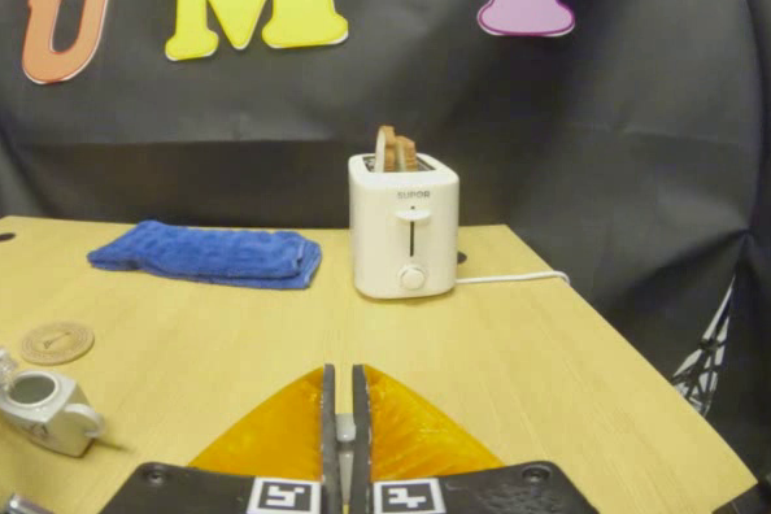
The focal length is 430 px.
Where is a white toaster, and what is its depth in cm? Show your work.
Location: (404, 201)
Endpoints: (351, 225), (457, 225)
Size in the image = 457 - 351 = 106 px
Physical size ≈ 12.2 cm
Distance = focal length * physical size / size in the image = 430 * 12.2 / 106 = 49.5 cm
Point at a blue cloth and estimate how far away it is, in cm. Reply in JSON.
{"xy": [220, 256], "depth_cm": 61.4}
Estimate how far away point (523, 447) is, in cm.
24.1
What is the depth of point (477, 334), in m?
0.407
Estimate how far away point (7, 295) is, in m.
0.477
